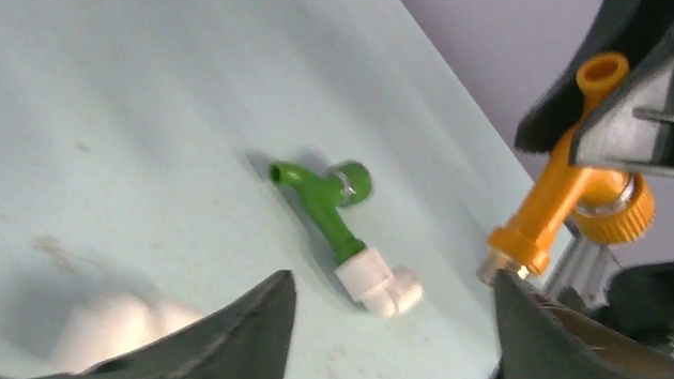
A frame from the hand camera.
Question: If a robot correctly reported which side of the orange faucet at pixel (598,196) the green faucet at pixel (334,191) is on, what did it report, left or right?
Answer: left

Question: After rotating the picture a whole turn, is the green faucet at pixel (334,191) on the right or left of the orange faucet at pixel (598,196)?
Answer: left

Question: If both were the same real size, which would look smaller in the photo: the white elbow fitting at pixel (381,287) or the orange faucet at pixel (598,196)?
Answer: the white elbow fitting

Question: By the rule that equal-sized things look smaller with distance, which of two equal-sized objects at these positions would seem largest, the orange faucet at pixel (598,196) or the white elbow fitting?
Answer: the orange faucet

